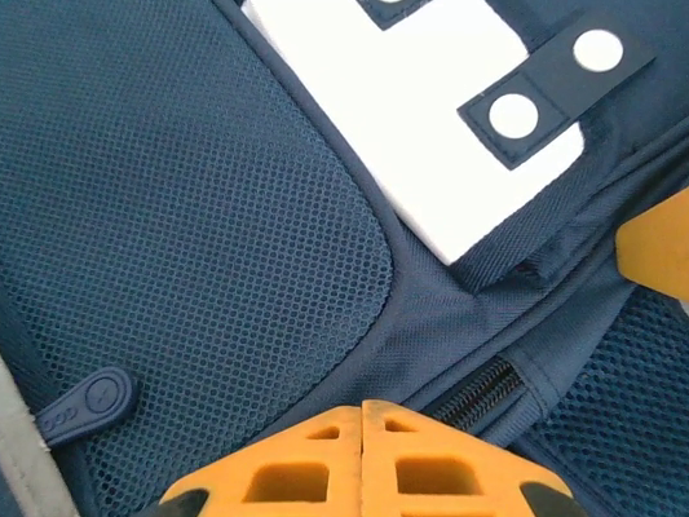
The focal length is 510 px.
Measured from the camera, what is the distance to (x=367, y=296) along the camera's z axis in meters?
0.129

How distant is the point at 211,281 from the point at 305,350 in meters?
0.031

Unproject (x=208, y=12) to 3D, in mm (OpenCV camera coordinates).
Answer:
(-42, -76, 153)

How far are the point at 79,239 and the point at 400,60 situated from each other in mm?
105

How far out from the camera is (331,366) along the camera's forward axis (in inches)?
4.91

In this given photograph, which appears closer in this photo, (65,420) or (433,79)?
(65,420)

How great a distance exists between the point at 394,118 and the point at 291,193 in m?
0.038

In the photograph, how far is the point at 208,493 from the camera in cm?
6.4

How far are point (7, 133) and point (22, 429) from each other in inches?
3.32

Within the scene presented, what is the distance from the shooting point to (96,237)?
137 mm

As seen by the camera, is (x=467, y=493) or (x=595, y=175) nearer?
(x=467, y=493)

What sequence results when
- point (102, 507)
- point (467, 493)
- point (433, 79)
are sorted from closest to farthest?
point (467, 493), point (102, 507), point (433, 79)

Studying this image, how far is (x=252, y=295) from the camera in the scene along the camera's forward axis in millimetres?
131

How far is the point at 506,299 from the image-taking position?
0.138 metres

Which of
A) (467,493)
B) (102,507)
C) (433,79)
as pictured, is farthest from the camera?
(433,79)

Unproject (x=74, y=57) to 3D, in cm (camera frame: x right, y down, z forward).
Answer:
(-8.3, -6.2, 15.3)

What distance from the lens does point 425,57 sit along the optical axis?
0.151 meters

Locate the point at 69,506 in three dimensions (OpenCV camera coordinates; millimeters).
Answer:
(-63, 57, 118)

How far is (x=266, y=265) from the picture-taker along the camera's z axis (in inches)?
5.20

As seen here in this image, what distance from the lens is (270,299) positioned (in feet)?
0.427

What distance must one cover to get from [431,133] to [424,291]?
0.046 metres

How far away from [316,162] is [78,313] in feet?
0.241
